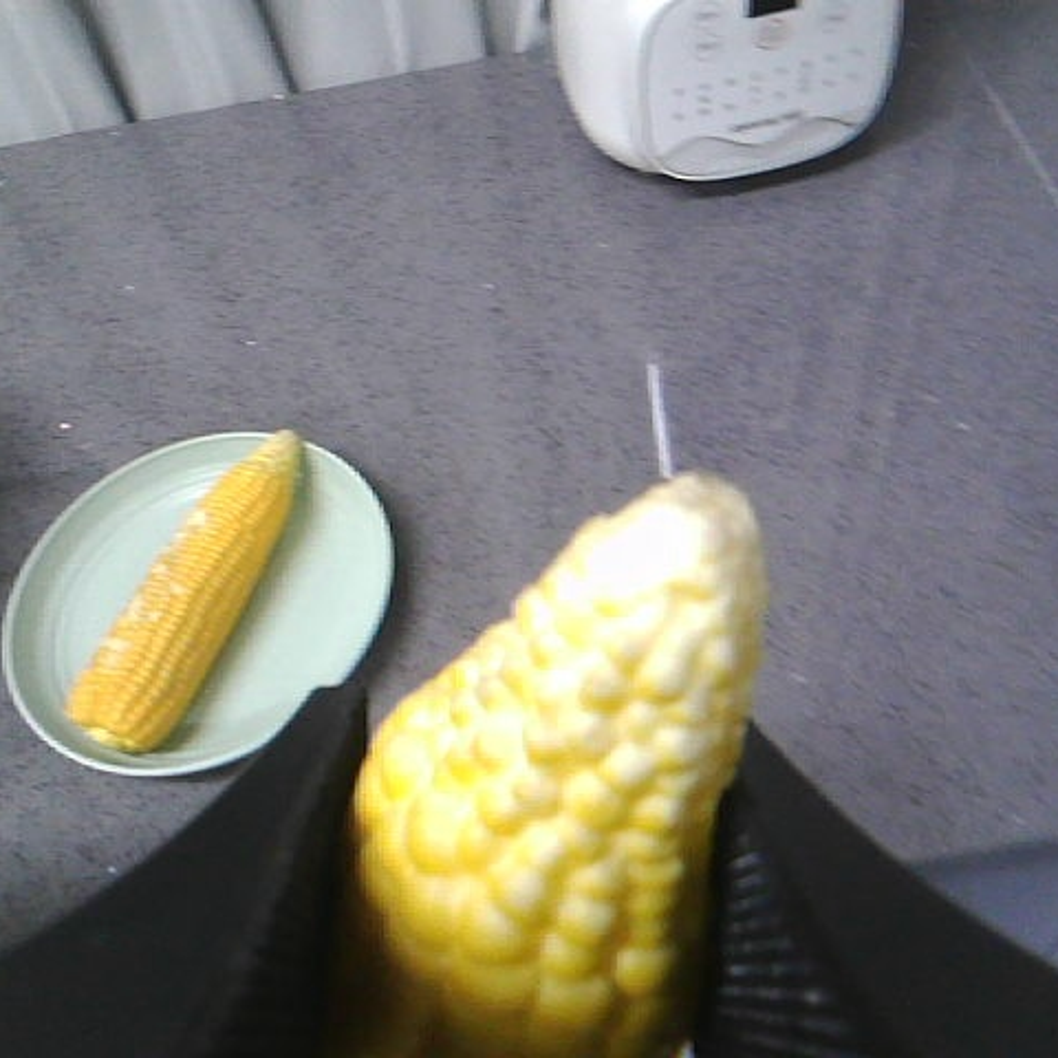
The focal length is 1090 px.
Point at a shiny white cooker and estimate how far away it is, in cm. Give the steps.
Pixel: (732, 76)
Endpoints: (565, 91), (889, 91)
Size in the image = 889 - 565 = 324 px
True size ~ 19.8 cm
Distance from the camera = focal length * true size / size in the image = 1090 * 19.8 / 324 = 66.6 cm
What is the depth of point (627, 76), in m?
0.64
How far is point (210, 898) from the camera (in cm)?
7.6
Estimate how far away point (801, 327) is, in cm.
61.7
